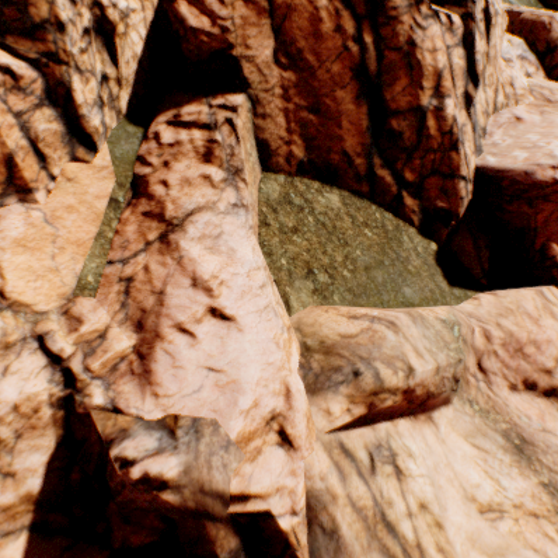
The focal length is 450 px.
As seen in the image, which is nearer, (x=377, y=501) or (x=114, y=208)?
(x=377, y=501)

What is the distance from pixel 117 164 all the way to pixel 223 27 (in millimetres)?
5903

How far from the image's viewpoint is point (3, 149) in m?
11.4

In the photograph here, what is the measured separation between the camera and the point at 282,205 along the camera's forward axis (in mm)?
16123

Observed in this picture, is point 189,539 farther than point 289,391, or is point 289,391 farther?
point 289,391

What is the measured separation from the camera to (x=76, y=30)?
1189 cm

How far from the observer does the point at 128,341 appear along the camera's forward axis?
455 inches

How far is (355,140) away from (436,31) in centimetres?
518

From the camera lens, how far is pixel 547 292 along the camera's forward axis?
59.1ft

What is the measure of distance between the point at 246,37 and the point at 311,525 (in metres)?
14.6

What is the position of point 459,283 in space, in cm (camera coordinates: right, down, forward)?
(724, 15, 1800)

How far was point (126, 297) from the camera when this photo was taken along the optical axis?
1224 cm

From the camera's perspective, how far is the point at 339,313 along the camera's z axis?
46.7ft

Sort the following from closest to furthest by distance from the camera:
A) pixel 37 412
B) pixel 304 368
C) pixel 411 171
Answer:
1. pixel 37 412
2. pixel 304 368
3. pixel 411 171

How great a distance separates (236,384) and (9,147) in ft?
27.4

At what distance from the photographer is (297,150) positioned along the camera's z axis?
54.3ft

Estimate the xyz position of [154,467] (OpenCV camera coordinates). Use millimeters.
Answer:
(-2458, 3702, 9127)

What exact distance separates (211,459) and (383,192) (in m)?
12.1

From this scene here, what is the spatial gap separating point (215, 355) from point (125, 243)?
4601mm

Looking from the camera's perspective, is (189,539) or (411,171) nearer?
(189,539)

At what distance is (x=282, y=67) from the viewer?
15.6m

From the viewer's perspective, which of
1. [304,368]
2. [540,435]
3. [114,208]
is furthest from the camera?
[540,435]

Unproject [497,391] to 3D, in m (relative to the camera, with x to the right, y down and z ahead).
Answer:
(7.56, 3.86, 15.73)
